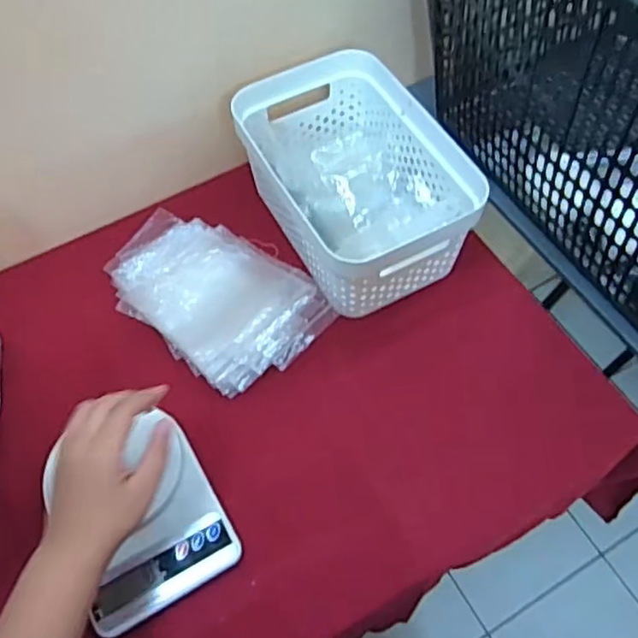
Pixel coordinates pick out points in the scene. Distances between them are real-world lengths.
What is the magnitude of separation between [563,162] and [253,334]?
1.052ft

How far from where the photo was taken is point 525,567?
4.274 feet

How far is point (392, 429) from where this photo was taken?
0.598 metres

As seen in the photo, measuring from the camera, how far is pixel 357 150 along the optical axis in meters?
0.696

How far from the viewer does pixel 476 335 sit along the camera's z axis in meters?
0.655

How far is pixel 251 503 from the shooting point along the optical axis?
54.9 centimetres

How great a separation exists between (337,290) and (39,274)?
1.096ft

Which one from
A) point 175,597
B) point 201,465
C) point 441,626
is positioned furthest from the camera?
point 441,626

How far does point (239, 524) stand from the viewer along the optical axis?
1.779 feet

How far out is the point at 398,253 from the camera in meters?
0.595

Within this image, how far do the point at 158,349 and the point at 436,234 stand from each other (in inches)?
11.72

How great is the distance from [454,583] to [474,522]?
75.2 cm

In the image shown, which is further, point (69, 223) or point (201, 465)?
point (69, 223)

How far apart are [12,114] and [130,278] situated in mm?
222

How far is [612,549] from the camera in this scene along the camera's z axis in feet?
4.191

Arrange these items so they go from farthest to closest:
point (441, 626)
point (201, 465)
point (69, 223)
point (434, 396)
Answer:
point (441, 626) → point (69, 223) → point (434, 396) → point (201, 465)

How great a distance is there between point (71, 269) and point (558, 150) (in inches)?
20.21

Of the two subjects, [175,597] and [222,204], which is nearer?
[175,597]

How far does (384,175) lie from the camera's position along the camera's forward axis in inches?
27.32

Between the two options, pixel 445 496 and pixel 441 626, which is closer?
pixel 445 496

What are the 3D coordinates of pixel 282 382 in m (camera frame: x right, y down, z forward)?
(-0.034, 0.059, 0.591)

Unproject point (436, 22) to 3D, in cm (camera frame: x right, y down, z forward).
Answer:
(11.9, -29.9, 63.9)

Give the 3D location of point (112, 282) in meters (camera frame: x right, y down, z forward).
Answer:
(-0.218, -0.038, 0.668)
